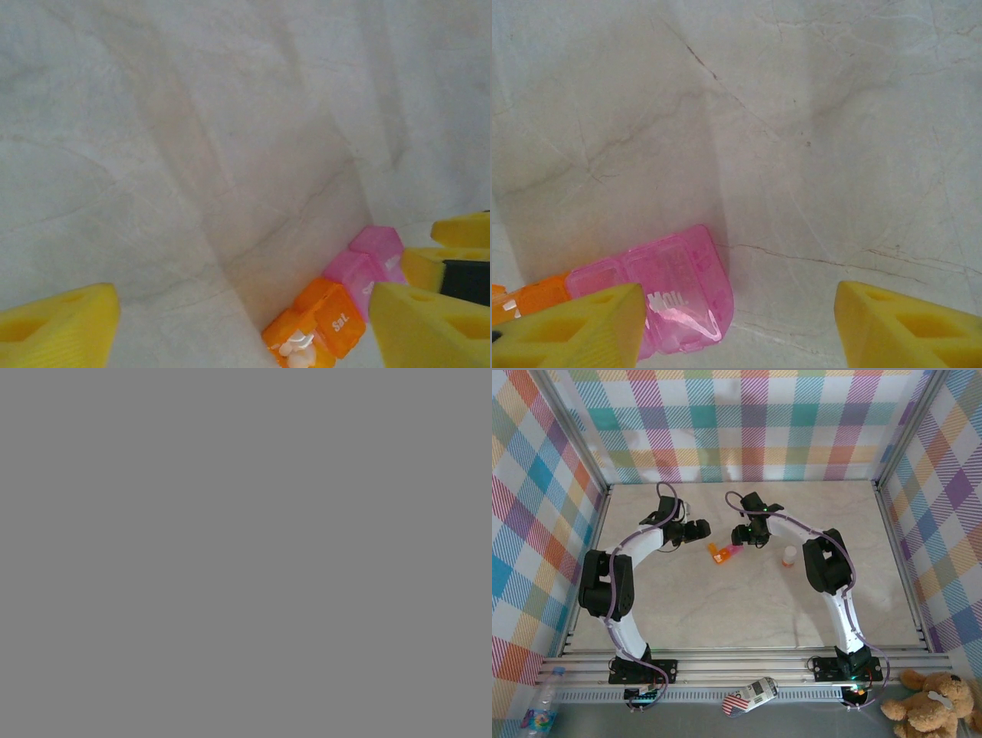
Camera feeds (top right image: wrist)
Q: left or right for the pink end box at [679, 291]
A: Aligning the TCP with the pink end box at [679, 291] requires a shift to the left.
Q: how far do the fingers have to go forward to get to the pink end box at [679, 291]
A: The pink end box at [679, 291] lies ahead of the gripper tips, along the gripper axis, by 9 mm.
